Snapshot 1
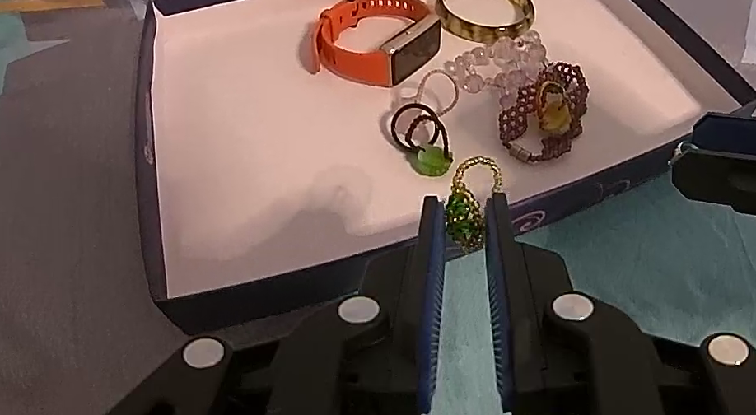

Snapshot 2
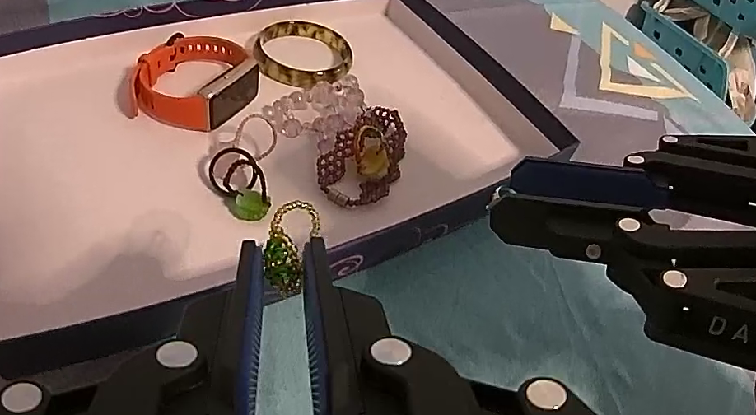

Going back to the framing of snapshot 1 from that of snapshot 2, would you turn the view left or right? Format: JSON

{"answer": "left"}

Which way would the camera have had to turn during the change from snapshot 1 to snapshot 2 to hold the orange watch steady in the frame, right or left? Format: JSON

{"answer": "left"}

